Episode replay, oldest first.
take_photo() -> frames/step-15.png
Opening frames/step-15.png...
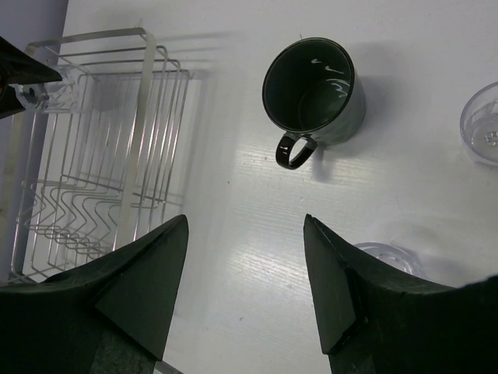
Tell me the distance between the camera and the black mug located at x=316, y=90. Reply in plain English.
36.4 centimetres.

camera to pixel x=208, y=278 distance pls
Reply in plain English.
Its depth is about 42.5 centimetres.

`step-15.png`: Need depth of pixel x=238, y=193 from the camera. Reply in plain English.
That's 41.2 centimetres.

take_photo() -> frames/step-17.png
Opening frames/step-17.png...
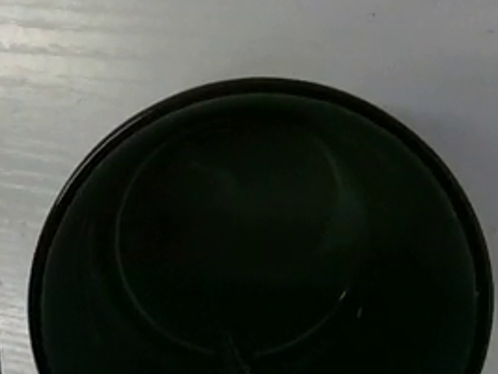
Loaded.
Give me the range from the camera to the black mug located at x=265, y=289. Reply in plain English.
Roughly 22.7 centimetres.

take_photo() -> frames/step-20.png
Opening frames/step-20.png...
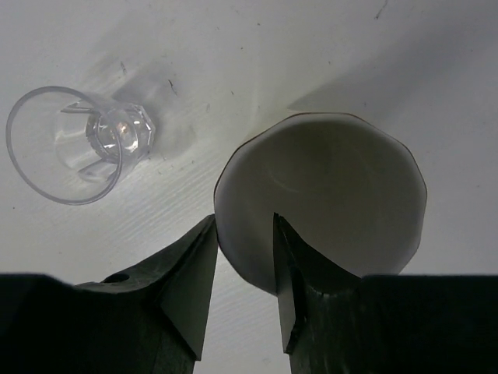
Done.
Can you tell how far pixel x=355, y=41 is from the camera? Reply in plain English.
I'd estimate 20.5 centimetres.

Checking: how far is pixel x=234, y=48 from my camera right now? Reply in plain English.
It's about 21.0 centimetres away.

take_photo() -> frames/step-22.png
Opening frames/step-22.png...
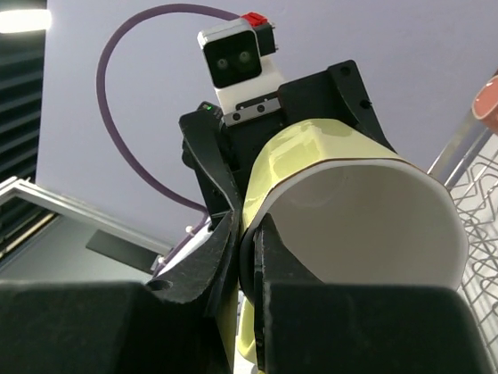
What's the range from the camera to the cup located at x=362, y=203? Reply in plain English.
18.0 centimetres, roughly.

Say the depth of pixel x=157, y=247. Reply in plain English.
It's 89.5 centimetres away.

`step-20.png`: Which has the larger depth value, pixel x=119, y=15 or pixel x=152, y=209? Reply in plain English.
Pixel x=152, y=209 sits farther back.

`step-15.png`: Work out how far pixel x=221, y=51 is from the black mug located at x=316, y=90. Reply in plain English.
Estimated: 16.7 centimetres.

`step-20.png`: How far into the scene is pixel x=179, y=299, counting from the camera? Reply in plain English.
Looks like 7.9 centimetres.

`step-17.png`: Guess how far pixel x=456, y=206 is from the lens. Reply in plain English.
14.6 centimetres, roughly.

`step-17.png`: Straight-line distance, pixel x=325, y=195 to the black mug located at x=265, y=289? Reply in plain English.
Around 3.3 centimetres.

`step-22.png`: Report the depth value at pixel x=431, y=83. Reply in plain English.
59.2 centimetres or so.

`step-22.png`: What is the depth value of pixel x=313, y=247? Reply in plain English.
Maybe 18.5 centimetres.

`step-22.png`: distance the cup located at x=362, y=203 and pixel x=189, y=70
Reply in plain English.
I get 57.7 centimetres.

